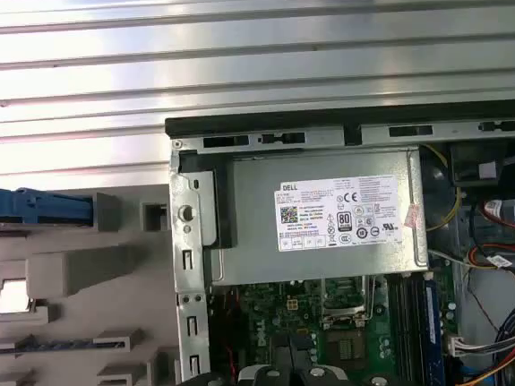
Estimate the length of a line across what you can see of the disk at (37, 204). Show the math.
Physical size: about 2.3 cm
Edges: (37, 223), (38, 190)
Size in pixels = sqrt((38 - 37)^2 + (223 - 190)^2) = 33 px
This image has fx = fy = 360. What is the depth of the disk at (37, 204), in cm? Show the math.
Distance = focal length * physical size / size in pixels = 360 * 2.3 / 33 = 25.1 cm
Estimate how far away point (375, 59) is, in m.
0.388
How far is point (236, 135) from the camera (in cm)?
21.1
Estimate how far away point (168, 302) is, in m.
0.367
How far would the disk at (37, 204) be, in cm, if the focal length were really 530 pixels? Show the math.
Distance = focal length * physical size / size in pixels = 530 * 2.3 / 33 = 36.9 cm
